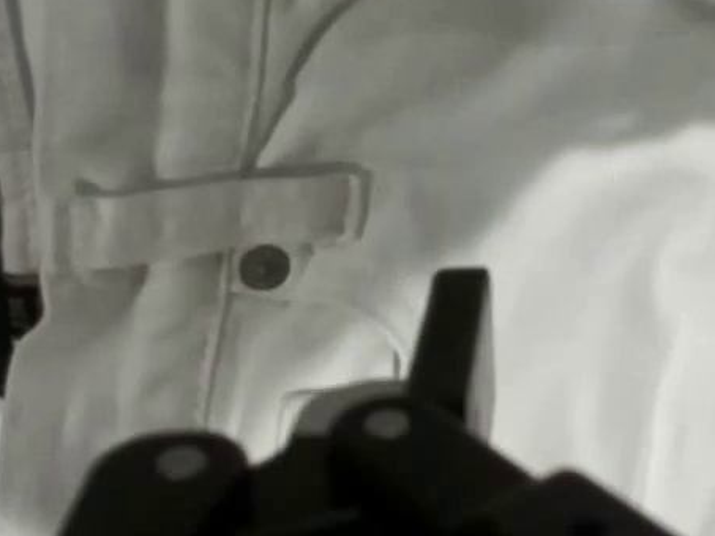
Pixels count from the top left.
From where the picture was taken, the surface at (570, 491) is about 9.7 cm away.
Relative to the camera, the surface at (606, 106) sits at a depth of 23.6 cm.
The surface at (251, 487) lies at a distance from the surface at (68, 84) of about 11.2 cm.
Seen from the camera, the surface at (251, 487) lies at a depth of 11.7 cm.
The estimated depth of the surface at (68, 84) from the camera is 20.8 cm.
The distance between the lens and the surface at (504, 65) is 22.8 cm.
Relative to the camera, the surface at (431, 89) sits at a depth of 22.8 cm.
